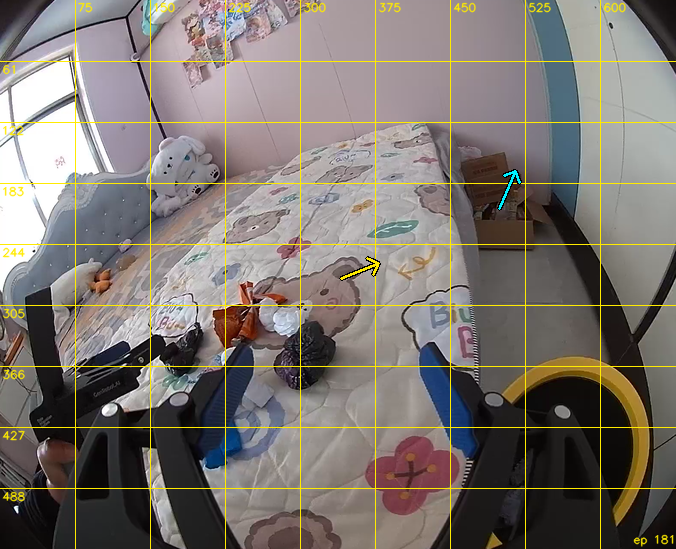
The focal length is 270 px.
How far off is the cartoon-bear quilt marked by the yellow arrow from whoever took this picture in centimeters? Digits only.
45.7

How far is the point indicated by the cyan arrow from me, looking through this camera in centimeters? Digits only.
123.6

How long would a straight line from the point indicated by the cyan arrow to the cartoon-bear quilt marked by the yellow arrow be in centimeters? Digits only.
139.9

